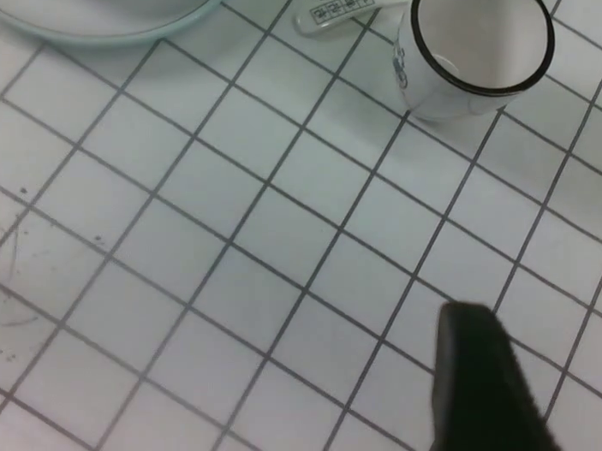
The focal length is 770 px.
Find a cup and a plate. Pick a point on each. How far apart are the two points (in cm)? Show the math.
Cup: at (478, 37), depth ~ 44.2 cm
Plate: at (78, 4), depth ~ 43.2 cm
Difference across the image ~ 22.5 cm
Depth difference = 44.2 - 43.2 = 1.0 cm
Distance = sqrt(difference across the image**2 + depth difference**2) = sqrt(22.5**2 + 1.0**2) = 22.5 cm
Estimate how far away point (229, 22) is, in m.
0.46
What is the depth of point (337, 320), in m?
0.42
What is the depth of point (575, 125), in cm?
49.1
